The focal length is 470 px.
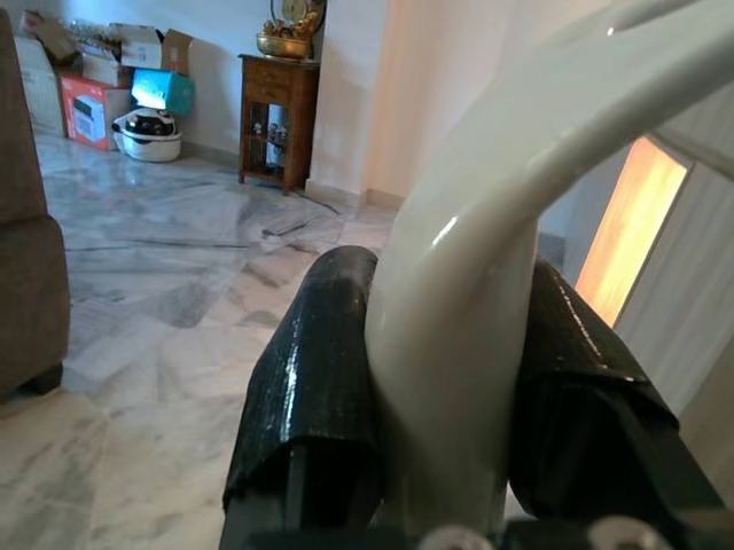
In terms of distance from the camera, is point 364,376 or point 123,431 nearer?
point 364,376

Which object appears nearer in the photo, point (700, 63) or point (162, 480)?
point (700, 63)

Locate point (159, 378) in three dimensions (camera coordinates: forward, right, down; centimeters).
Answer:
(116.8, -52.1, 27.8)

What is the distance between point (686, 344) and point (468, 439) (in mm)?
726

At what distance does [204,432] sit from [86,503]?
24.5cm

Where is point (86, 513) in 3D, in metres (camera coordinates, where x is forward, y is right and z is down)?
(0.851, -0.514, 0.451)

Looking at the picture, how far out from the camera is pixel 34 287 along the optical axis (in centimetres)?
89.4

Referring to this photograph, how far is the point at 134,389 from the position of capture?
1129mm

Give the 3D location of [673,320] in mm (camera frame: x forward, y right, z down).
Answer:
(721, 479, 81)

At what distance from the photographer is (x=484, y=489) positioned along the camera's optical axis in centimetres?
6.6

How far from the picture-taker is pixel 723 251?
2.097 feet

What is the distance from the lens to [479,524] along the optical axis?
0.226ft

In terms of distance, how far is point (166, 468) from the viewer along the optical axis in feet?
3.105

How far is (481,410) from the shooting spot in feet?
0.195

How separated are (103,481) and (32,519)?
115mm

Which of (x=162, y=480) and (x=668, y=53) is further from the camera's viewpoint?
(x=162, y=480)

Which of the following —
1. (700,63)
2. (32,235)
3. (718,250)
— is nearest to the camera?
(700,63)

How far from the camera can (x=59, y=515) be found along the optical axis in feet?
2.777

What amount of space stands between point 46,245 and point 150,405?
42.7 cm

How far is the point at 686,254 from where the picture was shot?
2.551 feet

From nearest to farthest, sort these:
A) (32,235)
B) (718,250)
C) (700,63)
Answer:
(700,63), (718,250), (32,235)

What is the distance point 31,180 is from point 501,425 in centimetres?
104.7

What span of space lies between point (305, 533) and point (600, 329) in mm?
51
